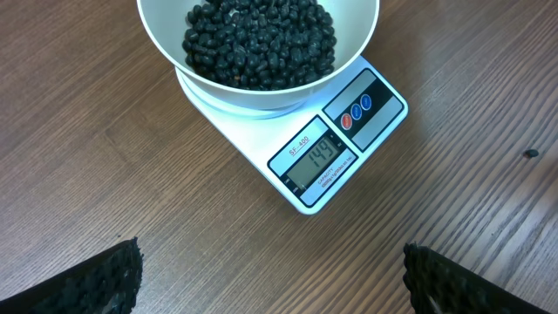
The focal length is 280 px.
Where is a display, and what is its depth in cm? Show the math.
Pixel: (310, 166)
Endpoints: (295, 182), (331, 143)
Size in pixels = √((331 - 295)² + (182 - 143)²) = 53 px
Real size ≈ 5.0 cm
Distance = focal length × real size / size in pixels = 280 × 5.0 / 53 = 26.4 cm
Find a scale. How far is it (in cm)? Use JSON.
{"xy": [307, 142], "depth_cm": 25.6}
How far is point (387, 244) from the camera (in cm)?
26.2
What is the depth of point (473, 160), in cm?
28.9
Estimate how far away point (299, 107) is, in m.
0.260
